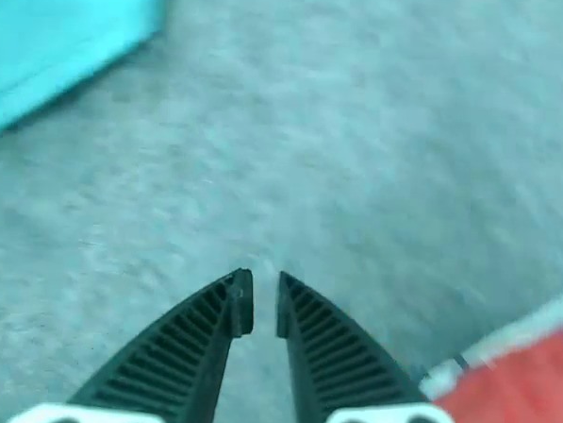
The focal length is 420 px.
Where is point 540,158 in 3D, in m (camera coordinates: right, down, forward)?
(0.155, -0.032, 0.255)

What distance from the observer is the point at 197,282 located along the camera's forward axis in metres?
0.224

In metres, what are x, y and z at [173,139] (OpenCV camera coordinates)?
(-0.054, -0.036, 0.214)

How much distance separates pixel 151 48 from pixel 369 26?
114 millimetres

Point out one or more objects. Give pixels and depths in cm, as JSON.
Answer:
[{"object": "teal shirt", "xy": [49, 43], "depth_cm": 20.0}, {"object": "red shirt", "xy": [520, 384], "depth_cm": 22.0}]

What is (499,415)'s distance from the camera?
21.8 centimetres

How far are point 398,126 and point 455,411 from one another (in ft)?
0.509

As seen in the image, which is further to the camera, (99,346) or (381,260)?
(381,260)

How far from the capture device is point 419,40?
0.770ft

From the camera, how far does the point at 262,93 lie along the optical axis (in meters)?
0.221

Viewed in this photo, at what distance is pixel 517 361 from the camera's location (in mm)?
225

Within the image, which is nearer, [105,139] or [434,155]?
[105,139]

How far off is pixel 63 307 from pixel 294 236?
0.122 meters

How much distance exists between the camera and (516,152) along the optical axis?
0.251 meters

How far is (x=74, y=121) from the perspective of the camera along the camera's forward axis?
20.5 centimetres

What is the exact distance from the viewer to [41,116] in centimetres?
20.2

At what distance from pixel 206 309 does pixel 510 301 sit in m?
0.219

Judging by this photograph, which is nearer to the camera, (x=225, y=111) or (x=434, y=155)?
(x=225, y=111)
